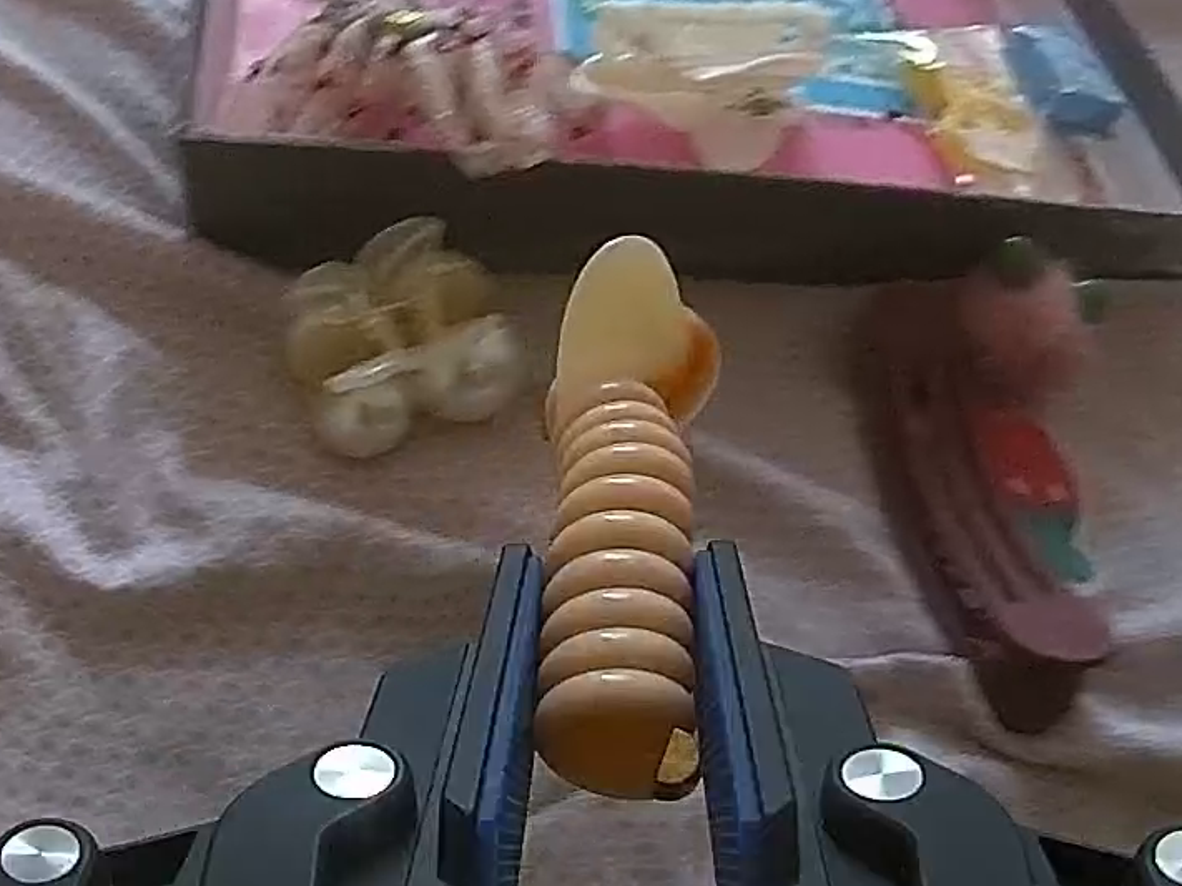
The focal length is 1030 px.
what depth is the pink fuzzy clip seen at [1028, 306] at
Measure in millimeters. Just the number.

236

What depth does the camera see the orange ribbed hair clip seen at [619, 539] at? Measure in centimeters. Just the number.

11.7

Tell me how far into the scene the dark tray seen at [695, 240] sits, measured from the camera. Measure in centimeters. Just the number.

23.4

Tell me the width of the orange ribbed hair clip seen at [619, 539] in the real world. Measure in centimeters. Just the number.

1.6

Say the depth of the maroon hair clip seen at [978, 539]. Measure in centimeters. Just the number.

20.5

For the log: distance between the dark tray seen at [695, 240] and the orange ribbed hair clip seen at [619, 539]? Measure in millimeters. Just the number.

127

